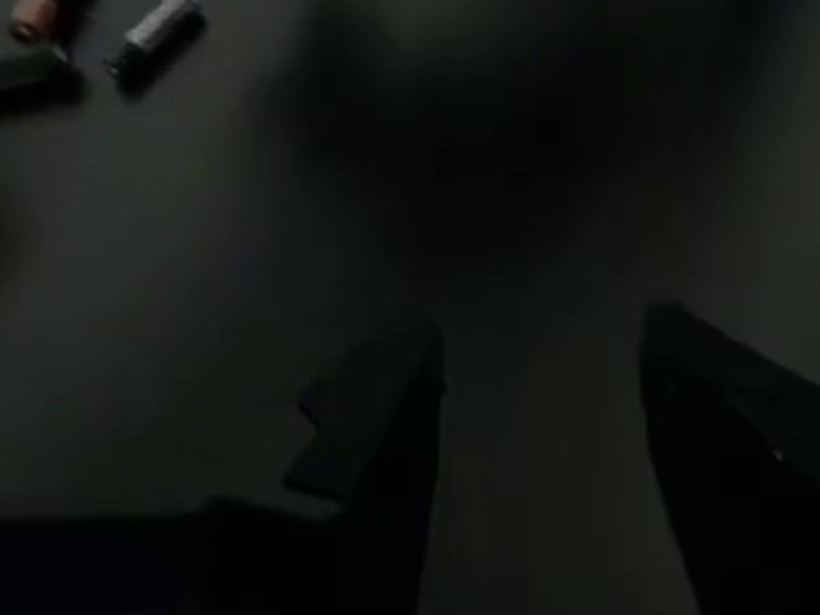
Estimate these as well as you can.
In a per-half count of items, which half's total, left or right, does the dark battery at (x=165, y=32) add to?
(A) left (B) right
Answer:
A
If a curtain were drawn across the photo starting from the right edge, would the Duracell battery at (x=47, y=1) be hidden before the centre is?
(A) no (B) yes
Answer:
A
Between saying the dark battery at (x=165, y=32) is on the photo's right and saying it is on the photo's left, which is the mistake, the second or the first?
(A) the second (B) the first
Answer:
B
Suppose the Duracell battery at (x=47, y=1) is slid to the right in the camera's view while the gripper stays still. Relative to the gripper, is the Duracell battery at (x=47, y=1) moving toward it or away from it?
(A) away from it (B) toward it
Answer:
B
